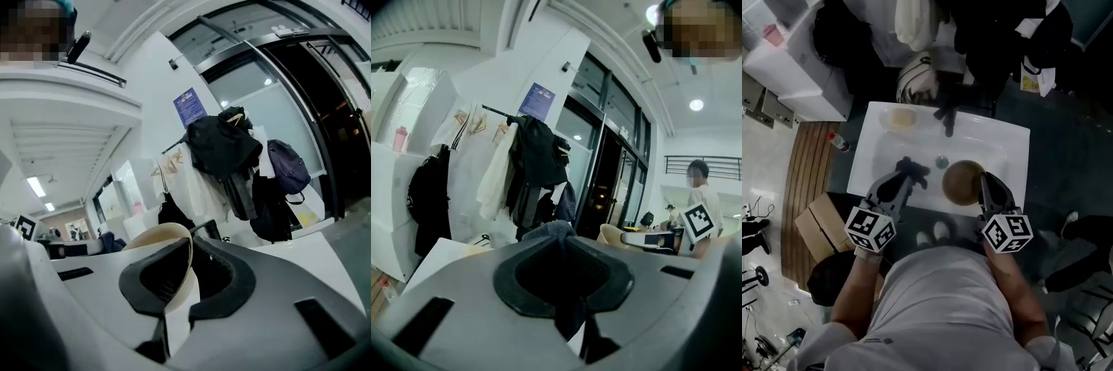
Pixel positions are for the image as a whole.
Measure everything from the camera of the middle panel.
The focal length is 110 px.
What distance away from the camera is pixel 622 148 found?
7.499 ft

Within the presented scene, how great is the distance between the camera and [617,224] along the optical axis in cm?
253.9

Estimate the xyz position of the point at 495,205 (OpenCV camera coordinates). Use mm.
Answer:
(-409, 139, 673)

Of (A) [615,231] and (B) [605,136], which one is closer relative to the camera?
(A) [615,231]

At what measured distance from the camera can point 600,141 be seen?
181.6cm

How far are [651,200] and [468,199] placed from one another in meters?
4.165

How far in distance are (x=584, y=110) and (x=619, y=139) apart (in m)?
1.098

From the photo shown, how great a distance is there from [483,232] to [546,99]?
1593 millimetres

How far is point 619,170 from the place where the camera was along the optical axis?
7.434 ft

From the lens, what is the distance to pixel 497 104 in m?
0.844

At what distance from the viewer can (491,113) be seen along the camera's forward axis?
72.4 centimetres

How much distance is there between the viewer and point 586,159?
185.4 centimetres

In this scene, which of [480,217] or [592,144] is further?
[592,144]

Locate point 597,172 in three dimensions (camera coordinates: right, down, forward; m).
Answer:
(0.726, -0.225, 1.861)

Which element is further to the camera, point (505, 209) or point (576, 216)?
point (576, 216)

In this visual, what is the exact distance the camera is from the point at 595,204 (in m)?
2.054

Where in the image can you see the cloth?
[554,232]

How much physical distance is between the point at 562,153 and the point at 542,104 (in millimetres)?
703
